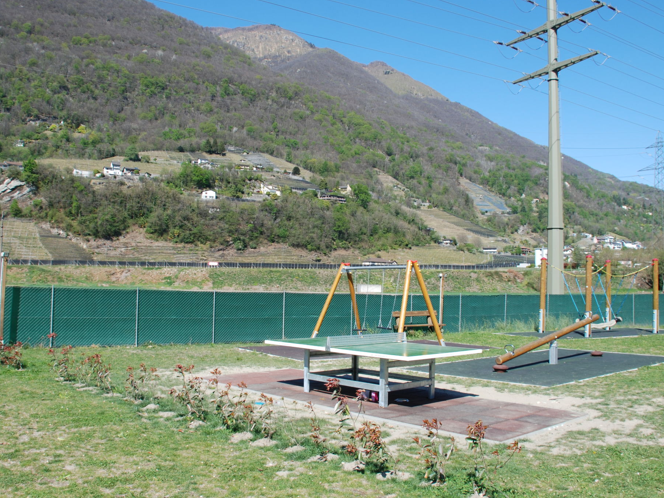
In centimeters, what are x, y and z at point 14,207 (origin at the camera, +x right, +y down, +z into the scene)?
(-4316, -558, 7406)

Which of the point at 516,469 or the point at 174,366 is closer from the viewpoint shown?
the point at 516,469

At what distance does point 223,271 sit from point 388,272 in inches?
607

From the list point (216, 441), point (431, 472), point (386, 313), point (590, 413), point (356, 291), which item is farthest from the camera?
point (386, 313)

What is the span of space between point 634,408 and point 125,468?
7204 millimetres

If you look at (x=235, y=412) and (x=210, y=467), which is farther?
(x=235, y=412)

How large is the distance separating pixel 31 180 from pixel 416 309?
74218mm

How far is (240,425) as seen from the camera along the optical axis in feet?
21.5

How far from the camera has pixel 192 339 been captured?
16274 millimetres

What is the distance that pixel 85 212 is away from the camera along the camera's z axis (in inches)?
2991

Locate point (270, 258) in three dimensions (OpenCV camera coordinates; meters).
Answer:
(-8.70, 1.41, 77.06)

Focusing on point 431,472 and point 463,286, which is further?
point 463,286

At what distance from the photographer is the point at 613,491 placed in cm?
474

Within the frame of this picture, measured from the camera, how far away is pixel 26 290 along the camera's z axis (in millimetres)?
14015

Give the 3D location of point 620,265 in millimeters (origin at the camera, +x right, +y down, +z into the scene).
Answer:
(28738, 1618, 54580)

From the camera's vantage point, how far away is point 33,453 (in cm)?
540

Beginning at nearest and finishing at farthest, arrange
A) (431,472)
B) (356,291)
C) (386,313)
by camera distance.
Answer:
(431,472) < (356,291) < (386,313)

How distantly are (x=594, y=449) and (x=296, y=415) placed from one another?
369 cm

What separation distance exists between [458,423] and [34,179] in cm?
8478

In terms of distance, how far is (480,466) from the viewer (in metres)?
5.40

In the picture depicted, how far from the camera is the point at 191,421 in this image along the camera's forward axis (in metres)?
6.82

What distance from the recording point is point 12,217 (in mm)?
72325

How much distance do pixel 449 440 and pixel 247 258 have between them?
7138cm
